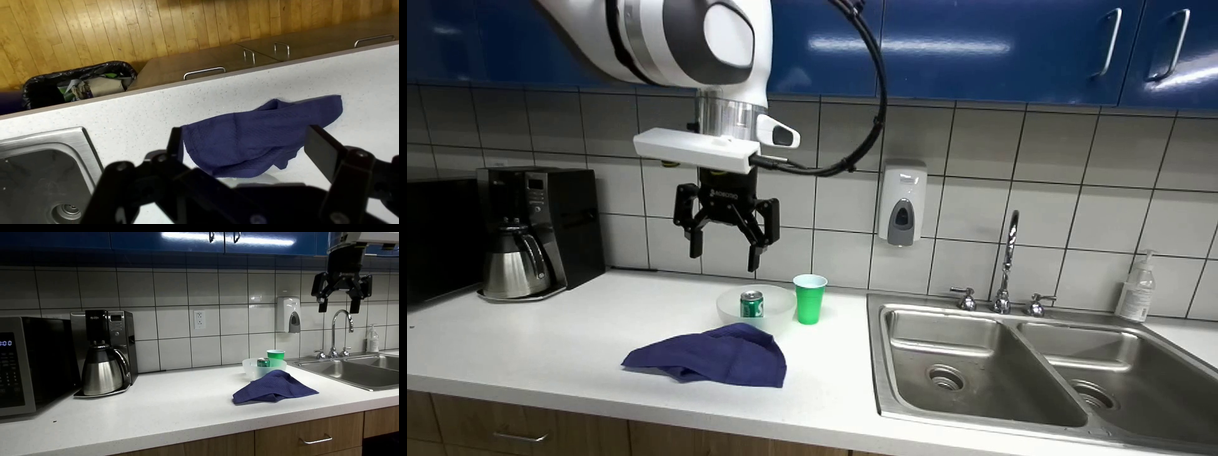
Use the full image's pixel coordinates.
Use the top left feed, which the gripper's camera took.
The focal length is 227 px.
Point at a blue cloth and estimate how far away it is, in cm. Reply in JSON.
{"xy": [249, 136], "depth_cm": 44.7}
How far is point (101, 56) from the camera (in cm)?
126.0
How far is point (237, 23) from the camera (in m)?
1.230
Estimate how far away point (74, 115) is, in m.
0.445
